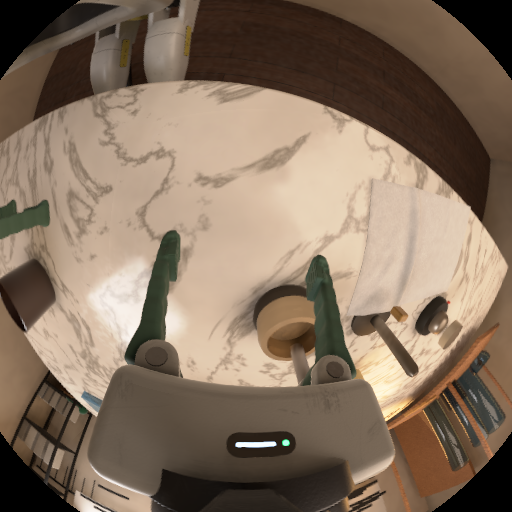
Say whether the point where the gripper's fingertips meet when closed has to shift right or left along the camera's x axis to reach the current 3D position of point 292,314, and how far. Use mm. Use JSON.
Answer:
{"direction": "right", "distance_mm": 60}

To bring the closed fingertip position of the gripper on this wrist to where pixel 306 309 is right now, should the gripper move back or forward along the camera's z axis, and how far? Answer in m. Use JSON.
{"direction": "forward", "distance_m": 0.081}

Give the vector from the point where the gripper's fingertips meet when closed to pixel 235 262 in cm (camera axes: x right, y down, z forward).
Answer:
(-2.3, 0.9, 11.4)

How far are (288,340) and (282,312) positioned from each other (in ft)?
0.333

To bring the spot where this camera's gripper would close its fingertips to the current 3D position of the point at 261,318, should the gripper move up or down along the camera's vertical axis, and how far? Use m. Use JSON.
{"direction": "down", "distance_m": 0.097}

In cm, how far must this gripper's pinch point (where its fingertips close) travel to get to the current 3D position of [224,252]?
11.4

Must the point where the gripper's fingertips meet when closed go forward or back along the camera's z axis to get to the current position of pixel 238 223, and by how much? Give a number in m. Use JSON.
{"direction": "forward", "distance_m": 0.091}

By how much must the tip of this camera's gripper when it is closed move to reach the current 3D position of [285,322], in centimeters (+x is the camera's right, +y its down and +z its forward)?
(5.0, 9.2, 7.1)

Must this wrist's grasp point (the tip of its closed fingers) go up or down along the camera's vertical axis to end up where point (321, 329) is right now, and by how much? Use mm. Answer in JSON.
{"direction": "down", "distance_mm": 46}

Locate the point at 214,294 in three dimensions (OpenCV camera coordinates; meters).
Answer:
(-0.071, 0.066, 0.312)

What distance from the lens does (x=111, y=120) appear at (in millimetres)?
182

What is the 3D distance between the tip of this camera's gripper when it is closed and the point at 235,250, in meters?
0.109

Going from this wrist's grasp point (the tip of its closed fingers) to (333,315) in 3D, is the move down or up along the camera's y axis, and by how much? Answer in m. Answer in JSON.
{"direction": "down", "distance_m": 0.037}

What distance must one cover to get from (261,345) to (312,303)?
0.342 feet

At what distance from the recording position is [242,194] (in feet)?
0.826

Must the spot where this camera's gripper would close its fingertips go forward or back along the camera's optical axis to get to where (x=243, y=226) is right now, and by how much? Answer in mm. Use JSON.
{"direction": "forward", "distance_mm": 93}

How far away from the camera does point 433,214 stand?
0.273 meters

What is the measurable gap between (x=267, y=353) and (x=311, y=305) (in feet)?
0.343

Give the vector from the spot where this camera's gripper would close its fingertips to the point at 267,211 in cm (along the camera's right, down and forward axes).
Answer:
(2.6, -6.5, 8.7)

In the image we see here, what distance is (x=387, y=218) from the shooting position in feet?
0.899
